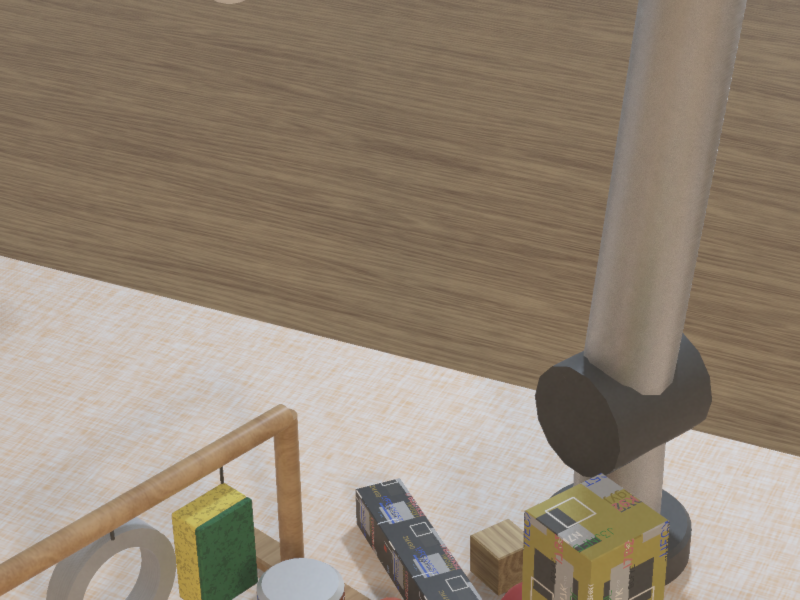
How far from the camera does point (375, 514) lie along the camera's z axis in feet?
5.322

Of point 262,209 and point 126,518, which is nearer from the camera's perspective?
point 126,518

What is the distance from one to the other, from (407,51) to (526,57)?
273mm

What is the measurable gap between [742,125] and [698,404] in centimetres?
252.9

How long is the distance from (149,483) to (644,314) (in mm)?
400

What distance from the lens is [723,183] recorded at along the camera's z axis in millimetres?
3763

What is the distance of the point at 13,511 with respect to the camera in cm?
169.6

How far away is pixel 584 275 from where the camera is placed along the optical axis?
11.362 feet

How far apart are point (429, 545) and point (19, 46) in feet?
9.986

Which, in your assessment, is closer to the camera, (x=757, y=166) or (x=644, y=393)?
(x=644, y=393)

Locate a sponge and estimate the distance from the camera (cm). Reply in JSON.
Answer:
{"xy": [215, 545], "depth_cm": 146.9}

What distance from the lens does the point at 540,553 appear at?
1.345 m

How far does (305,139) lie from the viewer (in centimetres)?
395.2

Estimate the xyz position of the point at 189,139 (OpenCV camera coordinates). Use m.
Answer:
(-0.440, -0.336, 3.959)

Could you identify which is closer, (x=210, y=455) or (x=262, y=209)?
(x=210, y=455)

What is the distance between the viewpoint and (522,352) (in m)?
3.244

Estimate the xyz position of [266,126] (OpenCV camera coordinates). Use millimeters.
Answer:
(-283, -367, 4007)

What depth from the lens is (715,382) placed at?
3159 mm
